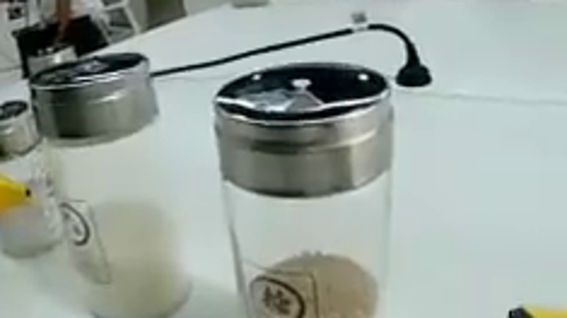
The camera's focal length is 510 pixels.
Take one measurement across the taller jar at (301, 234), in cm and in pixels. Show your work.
True size ≈ 4.7 cm
Opposite edges: (232, 234), (387, 234)
Size in pixels = 387 - 232 = 155 px
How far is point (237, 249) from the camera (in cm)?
15.5
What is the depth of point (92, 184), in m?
0.20
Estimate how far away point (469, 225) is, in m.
0.26
